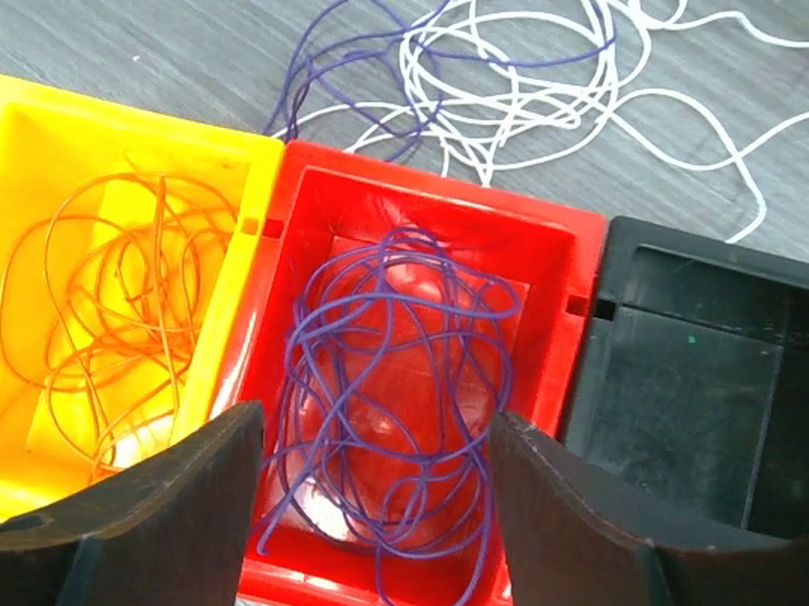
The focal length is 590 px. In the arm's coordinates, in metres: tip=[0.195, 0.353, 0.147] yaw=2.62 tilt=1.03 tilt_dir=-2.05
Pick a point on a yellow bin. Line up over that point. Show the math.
Yellow bin: at (42, 140)
Spot straight below the gripper: (398, 434)
Offset right in the image ≈ -0.142 m
Offset up in the image ≈ 0.116 m
Image right, in the arm's axes = (cos(yaw), sin(yaw)) = (cos(2.62), sin(2.62)) = (-0.867, 0.498)
Image up, in the arm's axes = (-sin(yaw), cos(yaw)) = (-0.498, -0.867)
Move = offset right * image right + offset up * image up = -0.142 * (-0.867, 0.498) + 0.116 * (-0.498, -0.867) = (0.065, -0.171) m
New position = tip + move = (0.195, 0.353) + (0.065, -0.171) = (0.260, 0.182) m
Length of the move = sqrt(0.065^2 + (-0.171)^2) = 0.183 m
Lined up already (within 0.02 m)? 0.183 >= 0.02, so no
